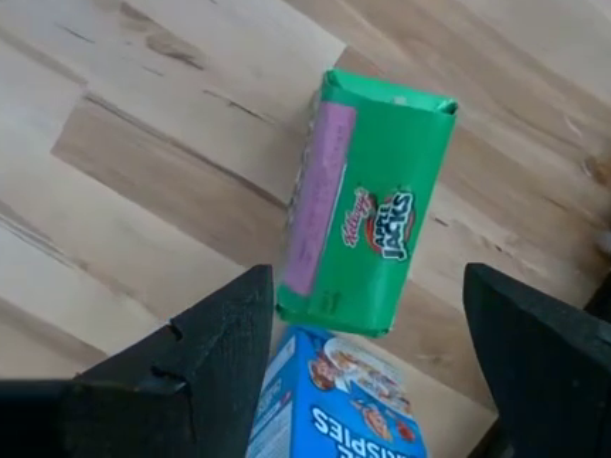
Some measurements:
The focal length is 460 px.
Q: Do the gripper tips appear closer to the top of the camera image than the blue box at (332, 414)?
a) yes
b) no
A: a) yes
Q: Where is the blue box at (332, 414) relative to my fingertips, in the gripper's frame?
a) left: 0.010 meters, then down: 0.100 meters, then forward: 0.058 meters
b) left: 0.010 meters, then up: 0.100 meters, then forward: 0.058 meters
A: a) left: 0.010 meters, then down: 0.100 meters, then forward: 0.058 meters
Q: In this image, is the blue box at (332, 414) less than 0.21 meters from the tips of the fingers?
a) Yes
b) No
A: a) Yes
